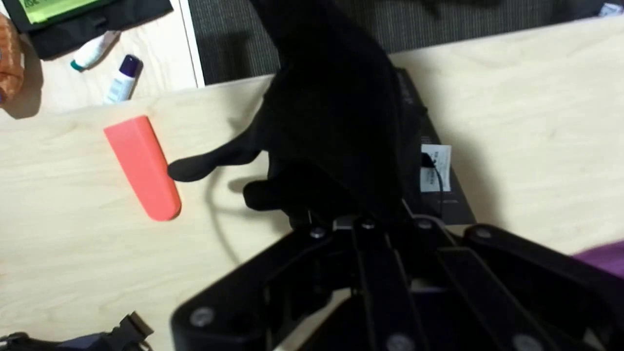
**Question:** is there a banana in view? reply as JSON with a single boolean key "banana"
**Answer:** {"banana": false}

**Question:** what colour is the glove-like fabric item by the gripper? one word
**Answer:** Black

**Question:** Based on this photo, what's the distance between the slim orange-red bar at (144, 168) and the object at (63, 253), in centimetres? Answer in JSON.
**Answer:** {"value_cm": 15.9}

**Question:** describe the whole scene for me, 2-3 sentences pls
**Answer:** The gripper is over a pale wooden surface, with a black glove-like fabric item hanging by its jaws and a dark flat item with a white label behind it. A flat coral-red piece lies to the left, and a couple of small tubes or sticks with caps are near the top left. There's a dark grey textured area along the top and a bit of purple at the right edge.

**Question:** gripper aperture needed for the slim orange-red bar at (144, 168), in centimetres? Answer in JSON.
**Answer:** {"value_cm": 4.2}

